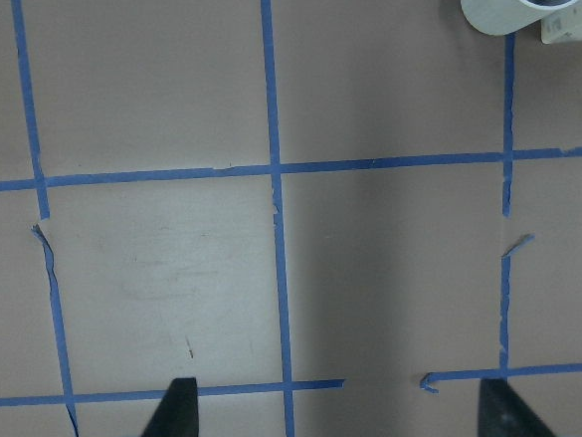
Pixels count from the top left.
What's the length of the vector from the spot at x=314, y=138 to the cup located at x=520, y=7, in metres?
Roughly 0.211 metres.

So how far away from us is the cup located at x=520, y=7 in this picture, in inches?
About 14.6 inches from the camera.

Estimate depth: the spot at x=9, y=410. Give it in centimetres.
About 51.5 centimetres from the camera.

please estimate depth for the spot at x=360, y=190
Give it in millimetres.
About 478 millimetres.

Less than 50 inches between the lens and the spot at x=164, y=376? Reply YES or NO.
YES

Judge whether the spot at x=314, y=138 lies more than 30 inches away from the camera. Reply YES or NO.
NO

